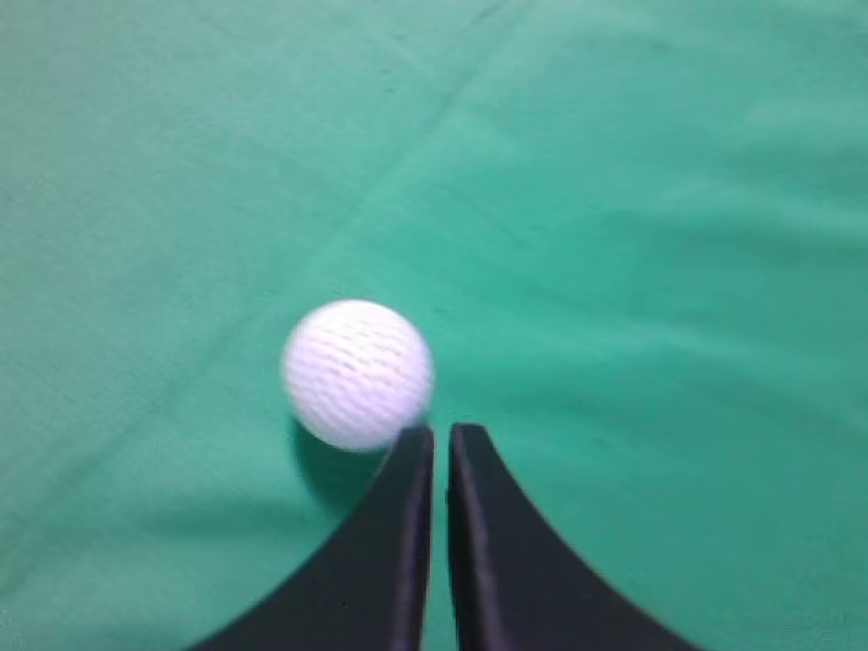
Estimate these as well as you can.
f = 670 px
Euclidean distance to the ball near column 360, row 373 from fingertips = 5.2 cm
